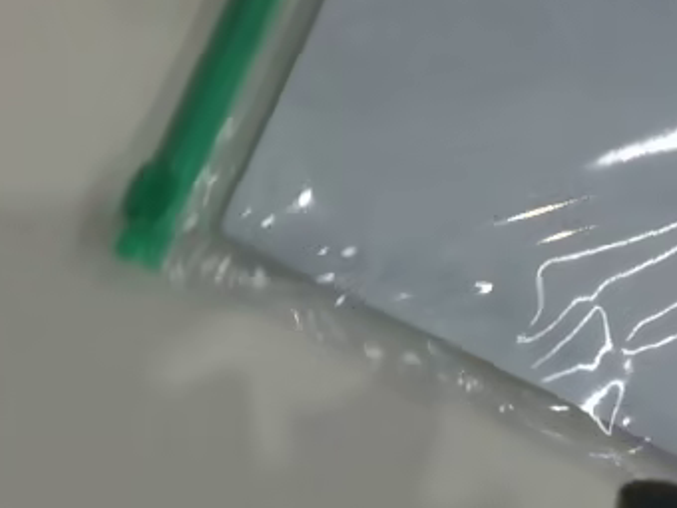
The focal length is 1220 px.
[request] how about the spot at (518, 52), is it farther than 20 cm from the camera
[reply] Yes
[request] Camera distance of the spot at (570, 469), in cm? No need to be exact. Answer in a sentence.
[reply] Relative to the camera, the spot at (570, 469) sits at a depth of 29 cm.
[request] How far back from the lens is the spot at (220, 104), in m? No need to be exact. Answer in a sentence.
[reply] Relative to the camera, the spot at (220, 104) sits at a depth of 0.27 m.
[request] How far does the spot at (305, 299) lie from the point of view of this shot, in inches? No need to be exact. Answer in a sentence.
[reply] The spot at (305, 299) appears at a camera distance of 11 in.
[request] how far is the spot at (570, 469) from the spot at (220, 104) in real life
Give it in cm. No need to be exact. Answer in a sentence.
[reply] The distance separating the spot at (220, 104) and the spot at (570, 469) is roughly 12 cm.
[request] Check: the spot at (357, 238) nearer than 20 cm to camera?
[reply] No
